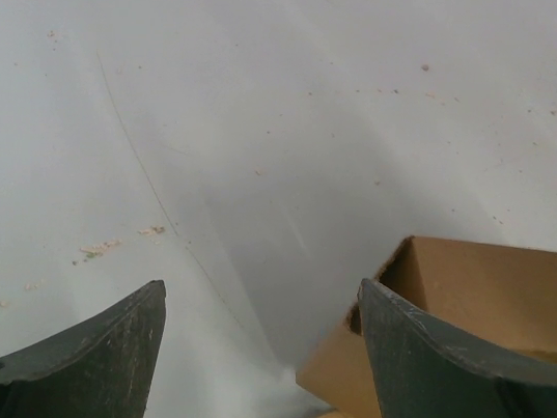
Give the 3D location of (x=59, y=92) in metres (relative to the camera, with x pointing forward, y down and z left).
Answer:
(0.310, -0.089, 0.168)

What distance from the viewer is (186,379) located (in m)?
0.22

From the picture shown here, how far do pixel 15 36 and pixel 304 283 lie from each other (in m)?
0.31

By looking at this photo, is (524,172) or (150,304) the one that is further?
(524,172)

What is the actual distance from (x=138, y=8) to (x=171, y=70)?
3.40 inches

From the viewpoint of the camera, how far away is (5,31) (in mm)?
332

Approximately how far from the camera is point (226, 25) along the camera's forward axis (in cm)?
39.9

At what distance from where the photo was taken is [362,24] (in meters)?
0.45

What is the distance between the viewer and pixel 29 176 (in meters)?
0.27

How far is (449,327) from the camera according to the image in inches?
3.86

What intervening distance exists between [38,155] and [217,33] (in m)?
0.20

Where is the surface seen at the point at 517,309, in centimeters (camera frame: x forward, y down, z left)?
(17.2, 4.3, -10.0)

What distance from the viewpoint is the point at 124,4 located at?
383 millimetres

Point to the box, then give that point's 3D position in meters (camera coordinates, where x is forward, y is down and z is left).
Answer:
(470,285), at (0.174, 0.033, -0.082)

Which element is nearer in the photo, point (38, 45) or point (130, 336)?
point (130, 336)

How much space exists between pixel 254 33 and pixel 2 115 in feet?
0.76

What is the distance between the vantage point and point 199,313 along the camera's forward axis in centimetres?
24.2

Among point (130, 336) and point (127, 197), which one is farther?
point (127, 197)
